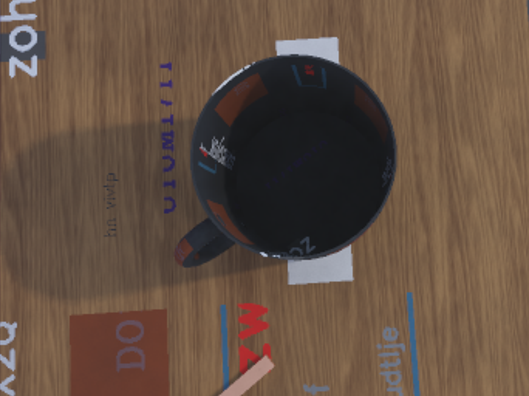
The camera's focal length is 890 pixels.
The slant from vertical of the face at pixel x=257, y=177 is 90°.
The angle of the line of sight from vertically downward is 8°.
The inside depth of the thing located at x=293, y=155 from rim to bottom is 122 millimeters.
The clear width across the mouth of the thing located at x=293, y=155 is 93 millimeters.
